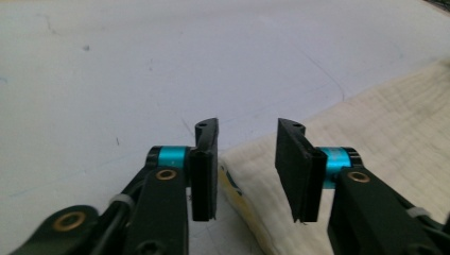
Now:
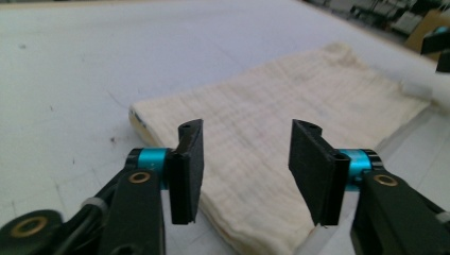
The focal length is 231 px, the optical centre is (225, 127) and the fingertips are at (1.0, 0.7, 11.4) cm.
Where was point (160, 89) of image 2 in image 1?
[242, 117]
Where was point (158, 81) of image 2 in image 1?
[239, 103]
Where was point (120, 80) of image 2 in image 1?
[194, 100]
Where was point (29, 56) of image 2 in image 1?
[92, 62]
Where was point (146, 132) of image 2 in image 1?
[237, 195]
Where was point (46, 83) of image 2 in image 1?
[111, 101]
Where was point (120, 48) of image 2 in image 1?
[191, 52]
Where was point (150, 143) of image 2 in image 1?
[235, 205]
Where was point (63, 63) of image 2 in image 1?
[128, 72]
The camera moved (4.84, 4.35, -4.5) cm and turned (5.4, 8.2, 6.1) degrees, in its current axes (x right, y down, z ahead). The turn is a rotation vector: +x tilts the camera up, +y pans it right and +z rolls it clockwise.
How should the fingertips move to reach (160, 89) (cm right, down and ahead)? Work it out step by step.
Same point in image 1: (242, 117)
Lens distortion: small
Corrected for the turn = (242, 117) rotated by (-5.4, -8.2, -6.1) degrees = (209, 139)
Parallax in y = 139 - 89 = 50 px
Pixels from centre = 139 - 127 = 12 px
Depth = (focal length · move down - pixels from centre · move ahead) / parallax = (231 · 4.35 - 12 · (-4.5)) / 50 = (1004.85 - (-54)) / 50 = 1058.85 / 50 = 21.2 cm
Right of the camera = (x - centre x) · depth / focal length = (160 - 225) · 21.2 / 231 = -6.0 cm
Down from the camera = (y - centre y) · depth / focal length = (89 - 127) · 21.2 / 231 = -3.5 cm
Offset = (right, down, depth) - fingertips = (-6.0, -3.5, 21.2) - (1.0, 0.7, 11.4) = (-7.0, -4.2, 9.8) cm
Between the fingers? no
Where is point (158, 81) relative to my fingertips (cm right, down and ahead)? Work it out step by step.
Same point in image 1: (239, 103)
Lens distortion: small
Corrected for the turn = (239, 103) rotated by (-5.4, -8.2, -6.1) degrees = (204, 125)
Parallax in x = 204 - 158 = 46 px
Pixels from centre = 204 - 225 = -21 px
Depth = (focal length · move right - pixels from centre · move ahead) / parallax = (231 · 4.84 - (-21) · (-4.5)) / 46 = (1118.04 - 94.5) / 46 = 1023.54 / 46 = 22.3 cm
Right of the camera = (x - centre x) · depth / focal length = (158 - 225) · 22.3 / 231 = -6.5 cm
Down from the camera = (y - centre y) · depth / focal length = (81 - 127) · 22.3 / 231 = -4.4 cm
Offset = (right, down, depth) - fingertips = (-6.5, -4.4, 22.3) - (1.0, 0.7, 11.4) = (-7.5, -5.1, 10.9) cm
Between the fingers? no
